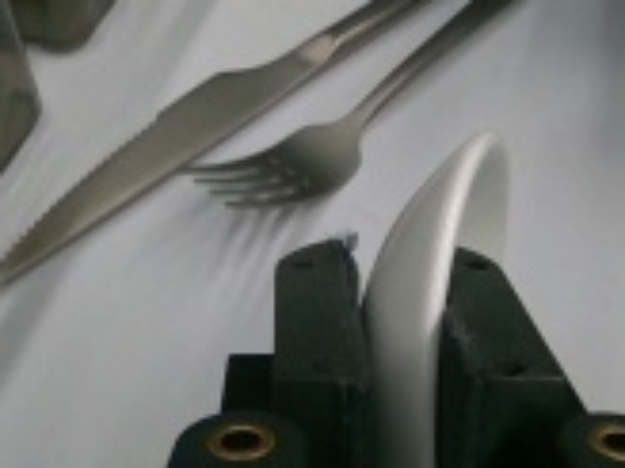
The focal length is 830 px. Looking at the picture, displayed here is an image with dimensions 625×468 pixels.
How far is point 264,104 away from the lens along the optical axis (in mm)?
249

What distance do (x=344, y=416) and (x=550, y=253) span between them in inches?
6.25

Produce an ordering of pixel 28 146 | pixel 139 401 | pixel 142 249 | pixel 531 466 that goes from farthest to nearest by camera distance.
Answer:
pixel 28 146
pixel 142 249
pixel 139 401
pixel 531 466

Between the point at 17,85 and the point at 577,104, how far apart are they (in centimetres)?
16.5

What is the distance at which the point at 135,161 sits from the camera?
0.770 feet

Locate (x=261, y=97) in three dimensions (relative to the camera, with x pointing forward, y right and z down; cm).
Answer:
(25.1, -1.5, -4.1)

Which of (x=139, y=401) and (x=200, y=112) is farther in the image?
(x=200, y=112)

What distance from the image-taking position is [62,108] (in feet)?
0.82

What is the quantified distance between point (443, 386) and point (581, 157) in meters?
0.18

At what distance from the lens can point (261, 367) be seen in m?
0.09

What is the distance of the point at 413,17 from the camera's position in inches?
10.95

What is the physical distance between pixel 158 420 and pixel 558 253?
4.49 inches

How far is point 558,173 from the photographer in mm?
241

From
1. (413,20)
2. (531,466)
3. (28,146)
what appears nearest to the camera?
(531,466)

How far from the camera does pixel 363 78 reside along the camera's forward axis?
261mm

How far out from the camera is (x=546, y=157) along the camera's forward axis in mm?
244

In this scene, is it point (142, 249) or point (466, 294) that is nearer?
point (466, 294)

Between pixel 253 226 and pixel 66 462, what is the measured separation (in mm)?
78

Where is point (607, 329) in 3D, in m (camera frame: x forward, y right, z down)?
(0.211, 0.075, 0.024)

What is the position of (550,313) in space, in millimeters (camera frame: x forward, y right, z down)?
(213, 61, 21)

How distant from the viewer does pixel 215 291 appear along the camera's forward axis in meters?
0.21

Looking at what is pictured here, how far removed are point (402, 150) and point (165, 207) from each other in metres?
0.07

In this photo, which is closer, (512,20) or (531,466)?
(531,466)
